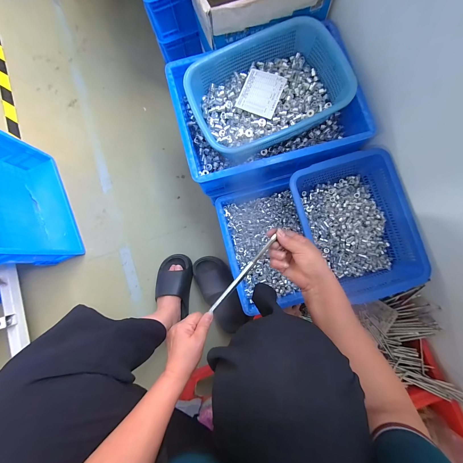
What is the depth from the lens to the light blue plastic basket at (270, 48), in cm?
50.6
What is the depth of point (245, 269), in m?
0.411
